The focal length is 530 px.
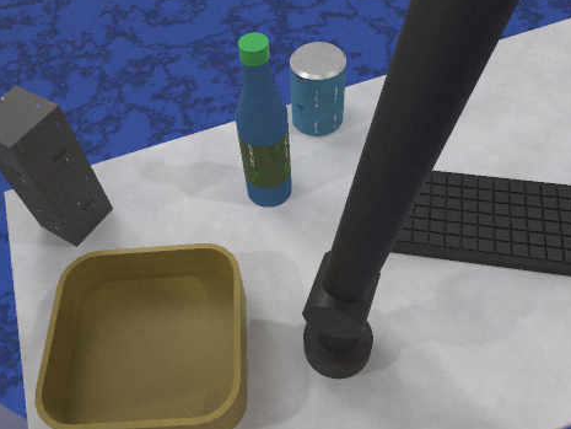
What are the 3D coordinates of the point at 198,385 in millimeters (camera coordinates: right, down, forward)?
(-94, 184, 564)

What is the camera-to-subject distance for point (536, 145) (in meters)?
0.746

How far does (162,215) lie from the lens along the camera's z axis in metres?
0.705

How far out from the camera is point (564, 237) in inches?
25.08

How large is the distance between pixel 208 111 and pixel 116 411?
161.5cm

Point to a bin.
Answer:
(146, 347)

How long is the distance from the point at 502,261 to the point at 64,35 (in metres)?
2.300

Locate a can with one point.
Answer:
[317,89]

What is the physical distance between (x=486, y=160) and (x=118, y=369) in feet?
1.774

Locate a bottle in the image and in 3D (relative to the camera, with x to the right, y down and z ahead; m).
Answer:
(262, 127), at (-0.026, -0.095, 0.591)

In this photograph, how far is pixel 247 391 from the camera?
0.559 m

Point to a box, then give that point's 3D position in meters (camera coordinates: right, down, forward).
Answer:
(43, 162), at (-0.263, -0.056, 0.578)

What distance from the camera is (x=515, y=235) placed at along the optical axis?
64.2 centimetres

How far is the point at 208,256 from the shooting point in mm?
610

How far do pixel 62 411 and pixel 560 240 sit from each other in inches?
23.31

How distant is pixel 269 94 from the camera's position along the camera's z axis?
0.575 m

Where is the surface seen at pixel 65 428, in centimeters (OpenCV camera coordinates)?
(-20.5, 19.9, 48.4)

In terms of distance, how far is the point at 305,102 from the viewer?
725mm
